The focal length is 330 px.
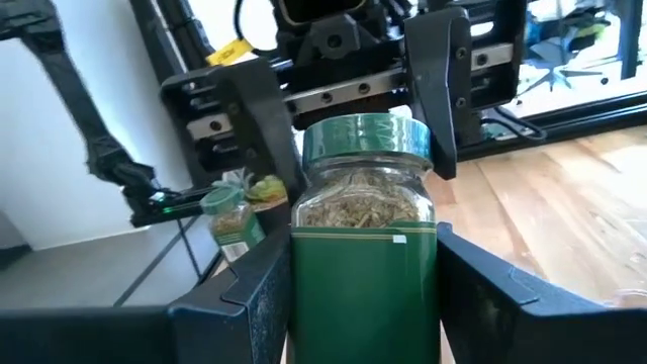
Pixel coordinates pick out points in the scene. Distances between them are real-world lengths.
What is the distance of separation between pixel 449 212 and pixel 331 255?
0.334m

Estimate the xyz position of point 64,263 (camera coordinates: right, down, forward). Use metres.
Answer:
(-2.012, 0.606, 2.465)

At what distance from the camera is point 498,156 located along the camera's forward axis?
47.2cm

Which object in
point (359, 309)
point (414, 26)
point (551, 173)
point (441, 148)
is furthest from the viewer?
point (551, 173)

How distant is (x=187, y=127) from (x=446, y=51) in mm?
131

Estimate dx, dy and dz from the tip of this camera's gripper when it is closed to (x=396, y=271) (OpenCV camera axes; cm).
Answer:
(0.7, 0.4, -2.6)

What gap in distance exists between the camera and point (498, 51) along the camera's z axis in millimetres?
161

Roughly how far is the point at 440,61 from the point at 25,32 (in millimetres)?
689

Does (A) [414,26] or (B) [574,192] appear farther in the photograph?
(B) [574,192]

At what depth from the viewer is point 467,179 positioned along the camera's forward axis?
0.442 m

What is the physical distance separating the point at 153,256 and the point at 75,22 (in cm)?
165.3

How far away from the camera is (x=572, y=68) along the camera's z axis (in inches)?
97.79

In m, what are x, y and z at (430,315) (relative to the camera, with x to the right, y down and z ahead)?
(0.026, 0.034, 0.084)

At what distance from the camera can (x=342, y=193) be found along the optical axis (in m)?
0.093

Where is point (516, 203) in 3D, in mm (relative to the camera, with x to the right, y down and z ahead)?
(210, 23, 367)

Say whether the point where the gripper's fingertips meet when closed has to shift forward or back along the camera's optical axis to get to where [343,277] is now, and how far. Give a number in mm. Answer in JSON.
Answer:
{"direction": "back", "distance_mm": 24}

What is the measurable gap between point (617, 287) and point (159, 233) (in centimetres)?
266.5

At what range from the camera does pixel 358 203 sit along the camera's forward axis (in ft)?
0.298

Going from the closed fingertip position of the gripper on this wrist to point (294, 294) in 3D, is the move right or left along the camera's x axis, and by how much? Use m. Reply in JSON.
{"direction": "left", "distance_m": 0.020}

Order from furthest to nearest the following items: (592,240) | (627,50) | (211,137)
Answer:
(627,50)
(592,240)
(211,137)

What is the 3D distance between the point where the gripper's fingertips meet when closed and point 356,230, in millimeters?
22

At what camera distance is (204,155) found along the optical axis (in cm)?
18.8

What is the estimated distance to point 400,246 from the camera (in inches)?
3.36

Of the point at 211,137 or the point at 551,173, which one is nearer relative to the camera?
the point at 211,137

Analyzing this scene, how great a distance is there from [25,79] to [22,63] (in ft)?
0.354

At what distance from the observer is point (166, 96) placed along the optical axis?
0.163 m

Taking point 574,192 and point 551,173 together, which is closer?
point 574,192
